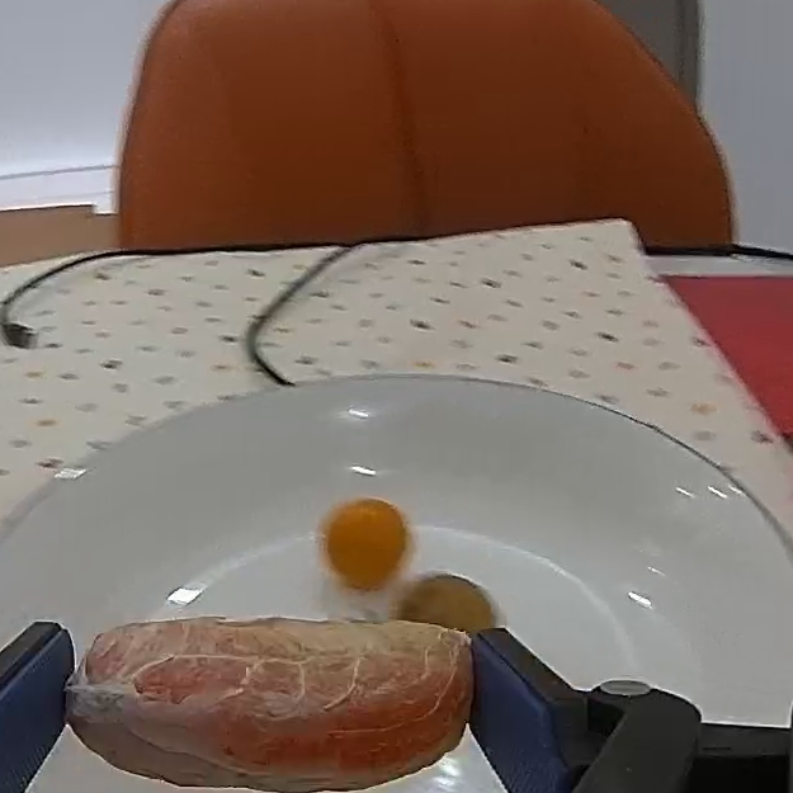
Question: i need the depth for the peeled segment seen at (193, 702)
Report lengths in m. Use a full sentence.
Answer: The camera sees the peeled segment seen at (193, 702) at a depth of 0.114 metres.

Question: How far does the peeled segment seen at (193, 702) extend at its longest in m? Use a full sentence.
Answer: The length of the peeled segment seen at (193, 702) is about 0.052 metres.

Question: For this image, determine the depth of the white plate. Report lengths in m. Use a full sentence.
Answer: The white plate has a depth from the camera of 0.257 metres.

